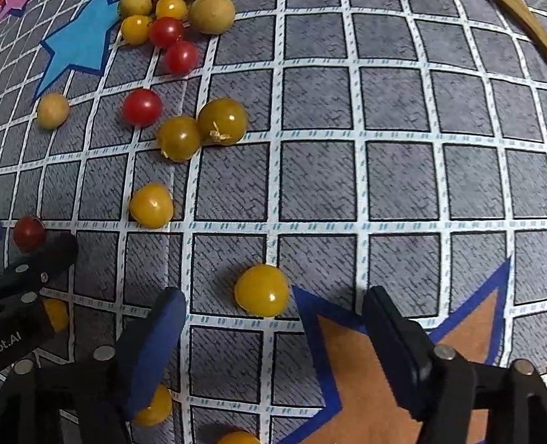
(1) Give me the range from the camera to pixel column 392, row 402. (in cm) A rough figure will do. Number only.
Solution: 12
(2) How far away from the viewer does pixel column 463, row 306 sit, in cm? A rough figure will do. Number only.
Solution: 12
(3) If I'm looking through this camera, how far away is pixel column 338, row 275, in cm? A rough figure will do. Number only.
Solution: 13
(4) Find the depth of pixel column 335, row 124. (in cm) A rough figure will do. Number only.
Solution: 14
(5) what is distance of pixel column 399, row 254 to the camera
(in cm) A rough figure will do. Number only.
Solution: 13
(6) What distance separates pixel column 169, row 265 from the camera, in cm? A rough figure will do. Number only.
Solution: 14
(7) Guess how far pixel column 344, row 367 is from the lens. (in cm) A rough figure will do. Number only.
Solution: 12
